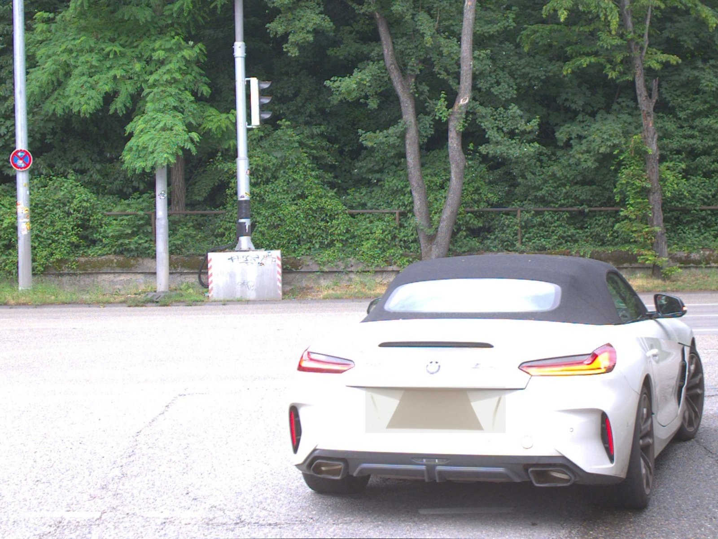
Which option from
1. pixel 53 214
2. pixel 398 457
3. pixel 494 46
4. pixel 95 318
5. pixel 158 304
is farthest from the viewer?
pixel 494 46

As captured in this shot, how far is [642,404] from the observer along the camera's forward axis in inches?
296

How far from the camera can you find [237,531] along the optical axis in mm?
7852

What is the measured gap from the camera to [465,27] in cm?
3227

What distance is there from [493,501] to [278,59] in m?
28.7

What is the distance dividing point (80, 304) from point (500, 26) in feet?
33.5

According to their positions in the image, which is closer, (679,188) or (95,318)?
(95,318)

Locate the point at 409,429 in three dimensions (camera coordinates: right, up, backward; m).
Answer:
(0.24, -0.76, -7.39)

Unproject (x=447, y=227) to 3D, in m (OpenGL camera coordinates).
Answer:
(1.78, 0.83, -31.07)

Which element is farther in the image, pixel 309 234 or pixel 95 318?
pixel 309 234

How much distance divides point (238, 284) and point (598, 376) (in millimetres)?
22587

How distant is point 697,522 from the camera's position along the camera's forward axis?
26.3 feet

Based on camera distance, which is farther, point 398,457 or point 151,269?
point 151,269

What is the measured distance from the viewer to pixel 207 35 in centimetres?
3570

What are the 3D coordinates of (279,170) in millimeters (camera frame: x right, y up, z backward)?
(-1653, 2034, -31807)

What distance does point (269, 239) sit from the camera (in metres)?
31.6

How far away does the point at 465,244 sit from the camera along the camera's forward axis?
31890mm

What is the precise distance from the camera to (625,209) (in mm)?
31964

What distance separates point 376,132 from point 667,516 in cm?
2742

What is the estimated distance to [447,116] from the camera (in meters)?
31.6

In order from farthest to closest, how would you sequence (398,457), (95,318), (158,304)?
1. (158,304)
2. (95,318)
3. (398,457)

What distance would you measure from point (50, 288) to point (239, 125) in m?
5.05

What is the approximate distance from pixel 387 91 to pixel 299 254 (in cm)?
376
